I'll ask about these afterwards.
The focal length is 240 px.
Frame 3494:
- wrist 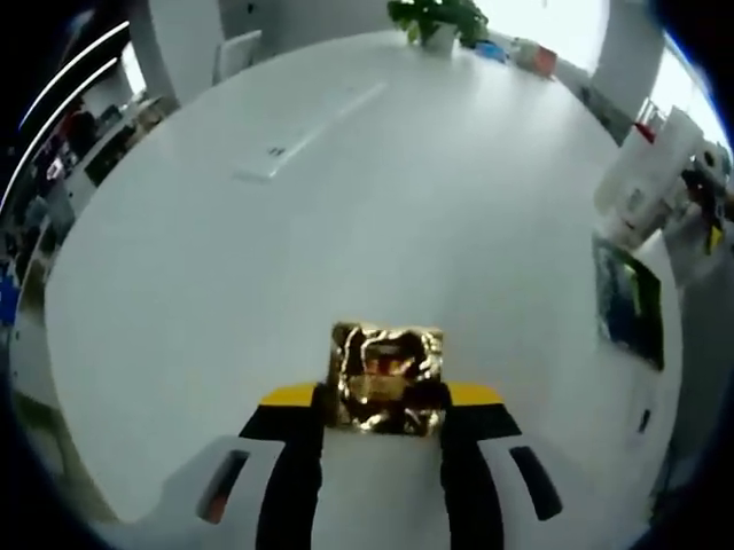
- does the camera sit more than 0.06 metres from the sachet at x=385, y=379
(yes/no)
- Yes
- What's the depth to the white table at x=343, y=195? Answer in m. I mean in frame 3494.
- 0.191 metres
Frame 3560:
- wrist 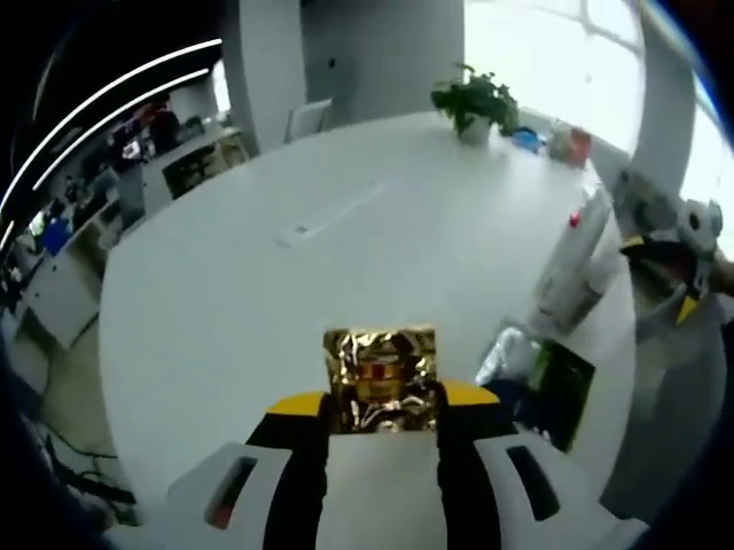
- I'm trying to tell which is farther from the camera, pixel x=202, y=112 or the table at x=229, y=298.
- Pixel x=202, y=112
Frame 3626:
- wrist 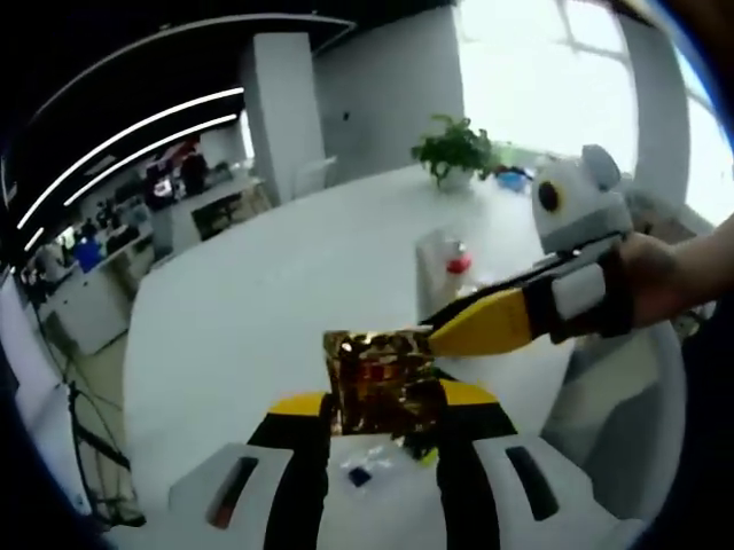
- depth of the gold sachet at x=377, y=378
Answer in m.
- 0.119 metres
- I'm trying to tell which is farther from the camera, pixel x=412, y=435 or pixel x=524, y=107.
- Pixel x=524, y=107
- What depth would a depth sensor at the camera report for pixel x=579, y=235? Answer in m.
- 0.122 metres
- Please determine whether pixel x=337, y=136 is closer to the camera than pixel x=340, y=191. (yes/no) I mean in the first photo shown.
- No
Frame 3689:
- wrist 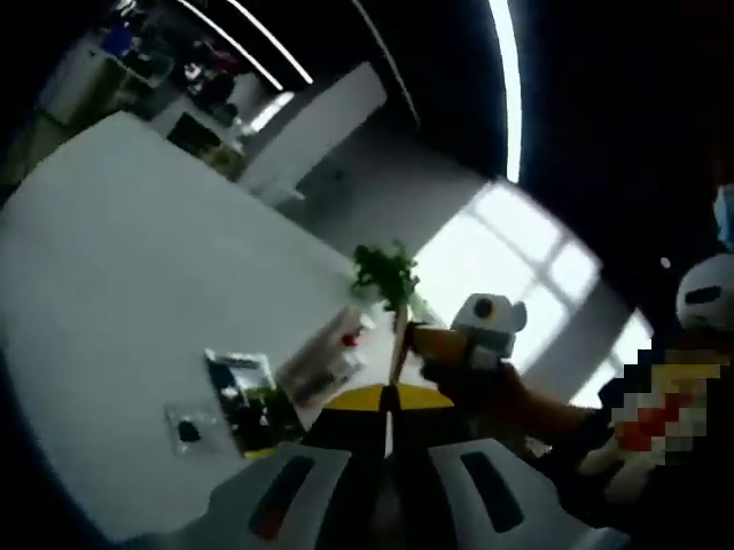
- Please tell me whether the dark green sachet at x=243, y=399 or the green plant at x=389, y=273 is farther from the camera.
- The green plant
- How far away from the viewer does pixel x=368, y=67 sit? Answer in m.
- 2.211 metres
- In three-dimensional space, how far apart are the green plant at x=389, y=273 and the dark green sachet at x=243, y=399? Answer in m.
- 0.931 metres
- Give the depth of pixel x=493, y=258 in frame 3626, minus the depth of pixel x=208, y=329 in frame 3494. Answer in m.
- 0.391 metres
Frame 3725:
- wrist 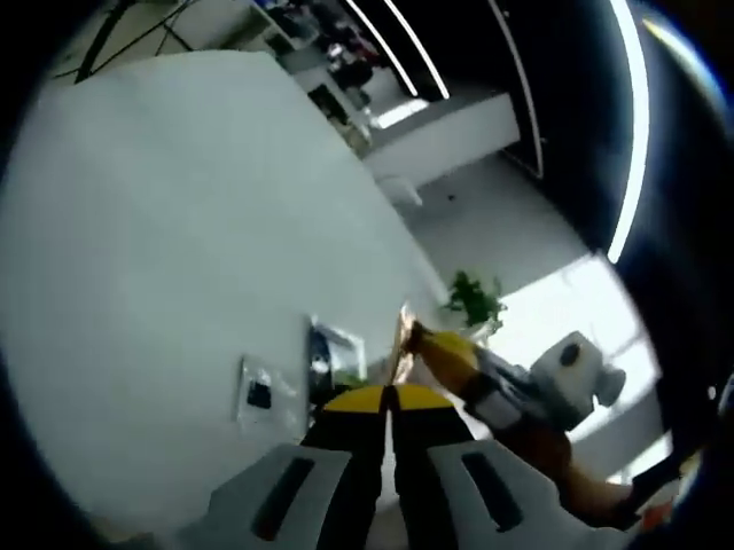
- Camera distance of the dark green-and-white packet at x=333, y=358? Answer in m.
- 0.288 metres
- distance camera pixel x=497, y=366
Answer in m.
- 0.177 metres
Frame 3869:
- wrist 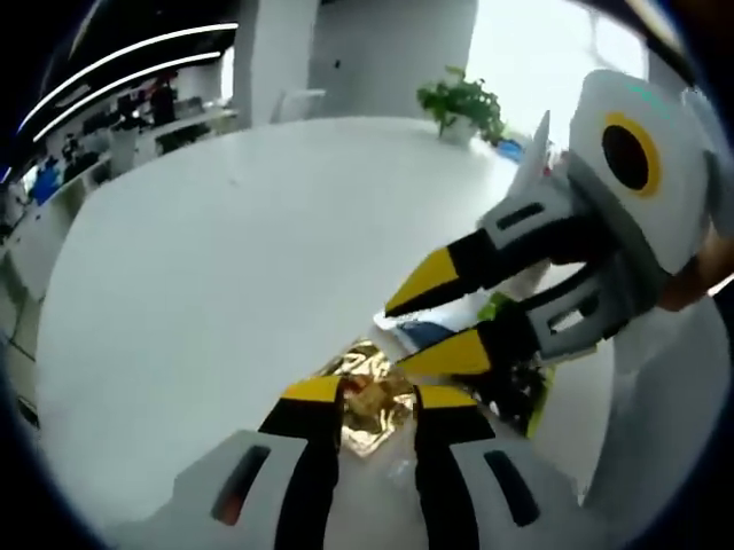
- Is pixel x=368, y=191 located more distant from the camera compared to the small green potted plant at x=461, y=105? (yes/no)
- No
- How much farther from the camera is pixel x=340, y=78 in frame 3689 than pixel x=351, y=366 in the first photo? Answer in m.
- 2.106 metres
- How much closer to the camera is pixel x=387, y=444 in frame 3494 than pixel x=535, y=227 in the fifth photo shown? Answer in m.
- 2.471 metres
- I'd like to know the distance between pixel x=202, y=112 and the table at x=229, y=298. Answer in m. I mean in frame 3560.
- 4.551 metres
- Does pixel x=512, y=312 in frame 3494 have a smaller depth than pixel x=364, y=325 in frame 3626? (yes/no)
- Yes
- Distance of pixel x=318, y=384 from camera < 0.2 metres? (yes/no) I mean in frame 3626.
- No
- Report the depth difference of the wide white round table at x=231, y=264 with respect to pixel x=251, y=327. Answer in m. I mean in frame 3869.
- 0.046 metres
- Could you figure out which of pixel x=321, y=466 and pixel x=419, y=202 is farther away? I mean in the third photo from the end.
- Pixel x=419, y=202
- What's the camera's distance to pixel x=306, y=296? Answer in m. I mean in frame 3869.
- 0.201 metres
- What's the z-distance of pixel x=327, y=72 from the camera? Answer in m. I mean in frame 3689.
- 2.396 metres
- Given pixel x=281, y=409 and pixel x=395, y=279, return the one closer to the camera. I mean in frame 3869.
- Pixel x=281, y=409
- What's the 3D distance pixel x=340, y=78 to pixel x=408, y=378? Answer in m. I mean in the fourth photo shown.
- 3.114 metres
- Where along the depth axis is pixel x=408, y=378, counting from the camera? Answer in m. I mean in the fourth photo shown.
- 0.860 metres
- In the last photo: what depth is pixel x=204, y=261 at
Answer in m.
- 0.213 metres
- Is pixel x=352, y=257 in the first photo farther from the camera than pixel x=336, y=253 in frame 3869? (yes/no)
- No
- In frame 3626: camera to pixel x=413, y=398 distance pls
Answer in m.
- 0.114 metres
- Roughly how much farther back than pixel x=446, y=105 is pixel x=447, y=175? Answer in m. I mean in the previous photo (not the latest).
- 1.235 metres
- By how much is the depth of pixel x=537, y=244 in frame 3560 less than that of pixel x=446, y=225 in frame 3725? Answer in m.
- 2.911 metres
